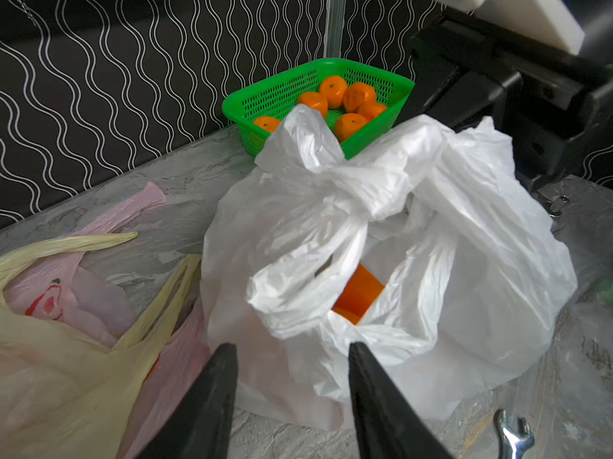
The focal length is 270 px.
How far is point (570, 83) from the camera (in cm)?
11.7
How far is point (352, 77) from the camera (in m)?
0.673
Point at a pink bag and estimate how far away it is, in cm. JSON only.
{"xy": [56, 291], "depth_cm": 33.7}
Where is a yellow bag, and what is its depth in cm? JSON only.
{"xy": [27, 390], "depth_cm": 23.1}
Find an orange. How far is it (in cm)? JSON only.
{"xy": [334, 86], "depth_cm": 65.2}
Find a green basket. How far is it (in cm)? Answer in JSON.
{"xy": [270, 97], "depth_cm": 58.9}
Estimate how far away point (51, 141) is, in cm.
44.0
